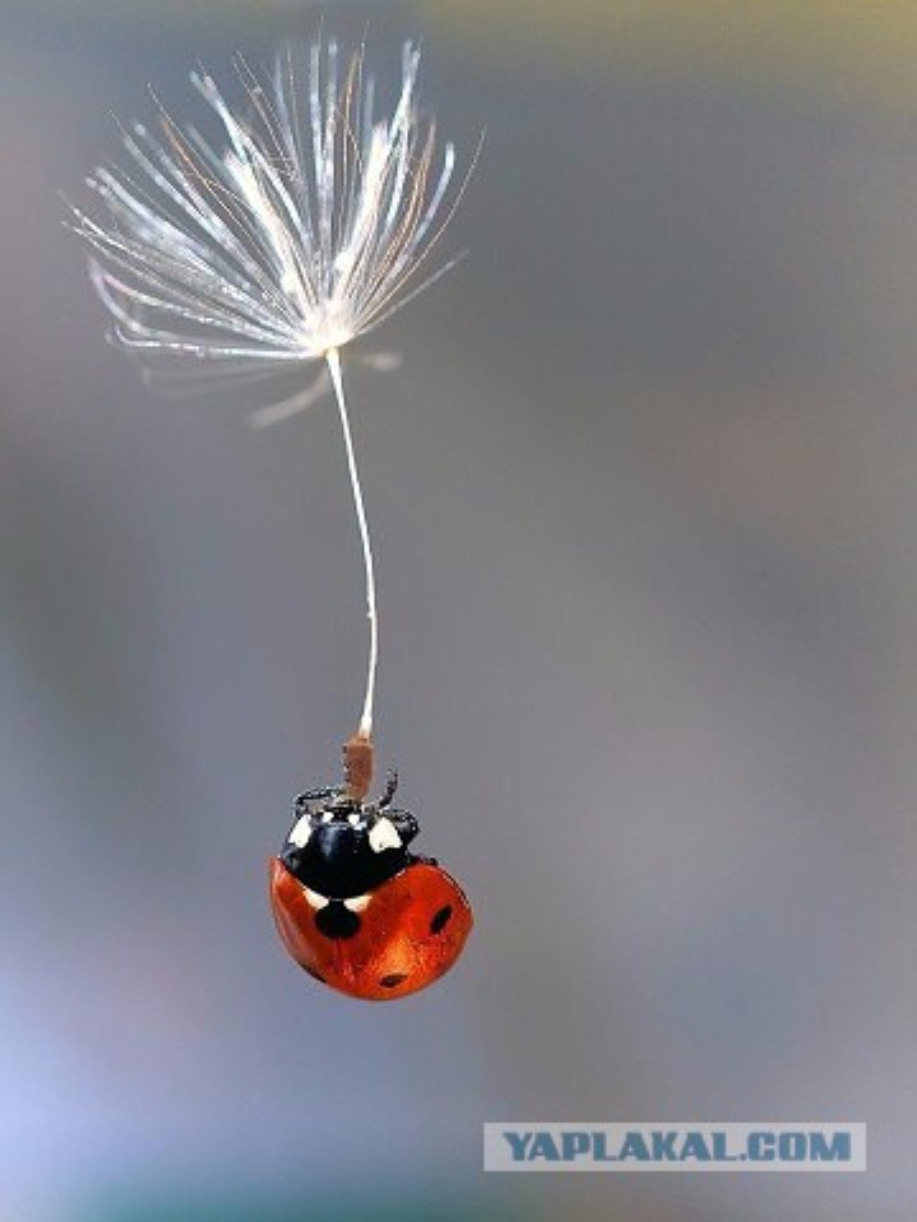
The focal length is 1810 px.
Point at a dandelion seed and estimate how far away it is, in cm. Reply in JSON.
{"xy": [276, 235], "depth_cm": 5.2}
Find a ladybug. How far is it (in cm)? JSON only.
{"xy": [365, 894], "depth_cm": 4.8}
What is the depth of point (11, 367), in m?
0.059
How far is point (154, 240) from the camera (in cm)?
5.8
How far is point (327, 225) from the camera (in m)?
0.053
